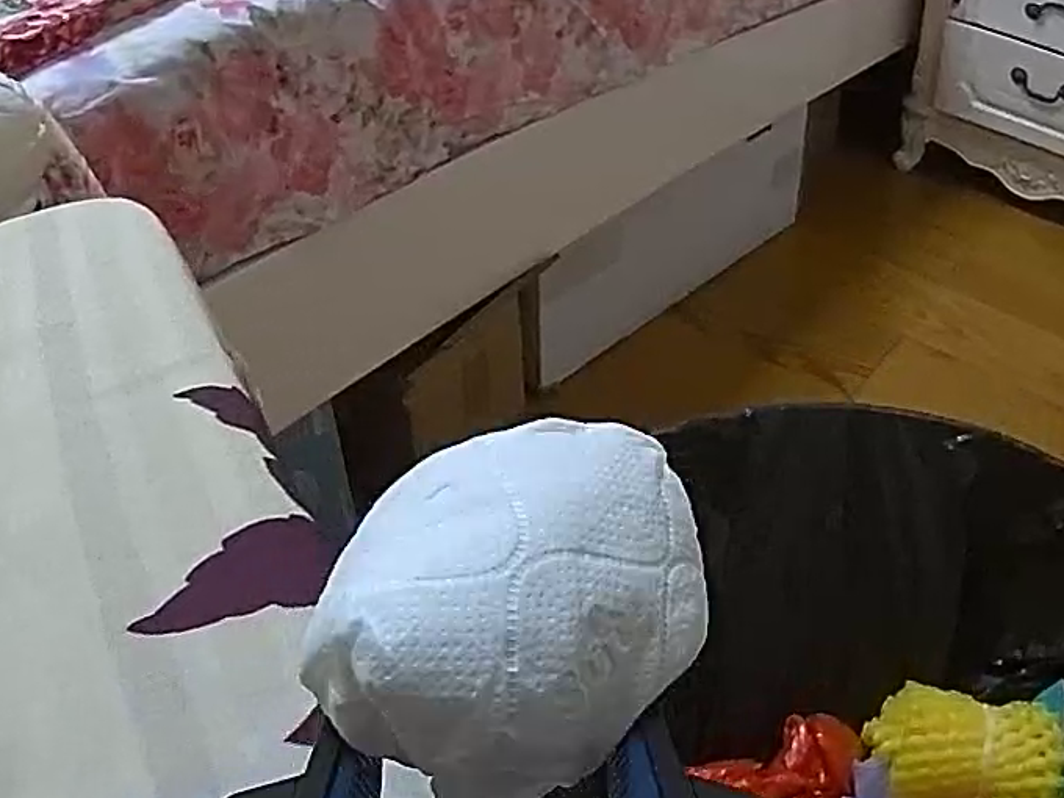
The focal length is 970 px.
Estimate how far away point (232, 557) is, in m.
0.206
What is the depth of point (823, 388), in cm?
123.2
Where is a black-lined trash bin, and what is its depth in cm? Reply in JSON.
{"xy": [825, 531], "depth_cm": 33.5}
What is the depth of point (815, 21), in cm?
124.5
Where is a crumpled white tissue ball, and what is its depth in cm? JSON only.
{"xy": [510, 615], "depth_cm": 9.5}
